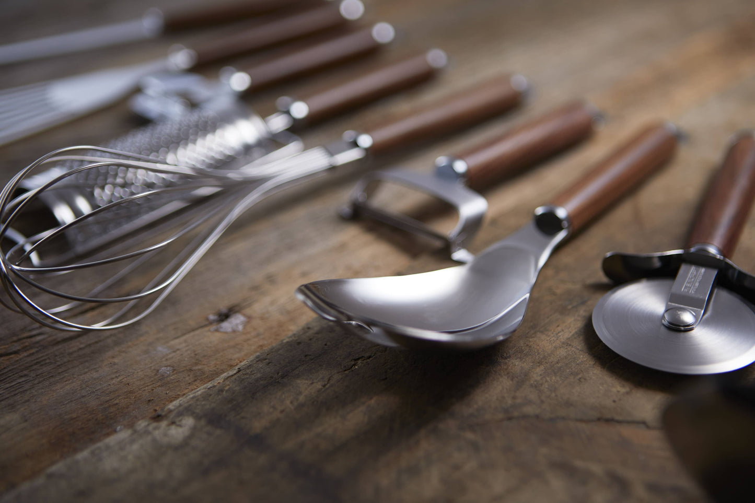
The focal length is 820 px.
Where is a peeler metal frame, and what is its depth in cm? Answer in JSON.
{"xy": [435, 188], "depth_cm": 36.9}
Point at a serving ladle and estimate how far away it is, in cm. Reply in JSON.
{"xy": [490, 273], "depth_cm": 32.5}
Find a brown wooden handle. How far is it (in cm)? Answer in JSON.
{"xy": [450, 113], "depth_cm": 44.1}
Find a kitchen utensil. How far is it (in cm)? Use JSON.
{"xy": [209, 151], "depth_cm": 42.1}
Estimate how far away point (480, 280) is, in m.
0.322
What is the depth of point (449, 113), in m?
0.440
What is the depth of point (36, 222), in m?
0.376
